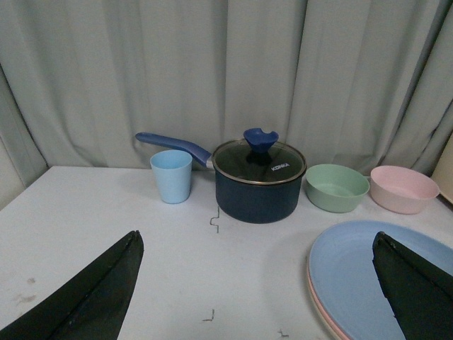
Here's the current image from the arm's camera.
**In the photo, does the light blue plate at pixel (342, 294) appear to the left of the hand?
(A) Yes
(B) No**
(B) No

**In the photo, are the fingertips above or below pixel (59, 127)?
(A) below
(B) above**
(A) below

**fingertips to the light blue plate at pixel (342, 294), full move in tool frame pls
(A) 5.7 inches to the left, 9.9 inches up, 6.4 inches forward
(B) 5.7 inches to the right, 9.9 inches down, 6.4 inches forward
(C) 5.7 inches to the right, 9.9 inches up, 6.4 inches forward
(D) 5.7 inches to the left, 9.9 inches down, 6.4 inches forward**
(B) 5.7 inches to the right, 9.9 inches down, 6.4 inches forward

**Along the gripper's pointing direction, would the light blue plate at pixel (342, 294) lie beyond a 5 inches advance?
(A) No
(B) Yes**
(B) Yes

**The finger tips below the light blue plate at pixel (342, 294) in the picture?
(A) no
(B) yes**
(A) no

